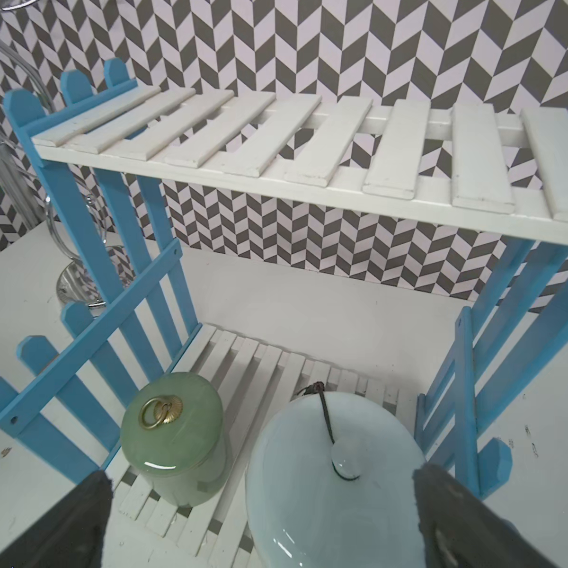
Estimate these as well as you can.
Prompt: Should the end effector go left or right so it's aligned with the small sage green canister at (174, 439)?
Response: Easy: left.

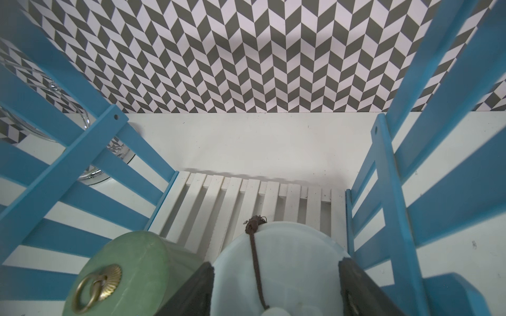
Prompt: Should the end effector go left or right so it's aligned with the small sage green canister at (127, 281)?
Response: Easy: left.

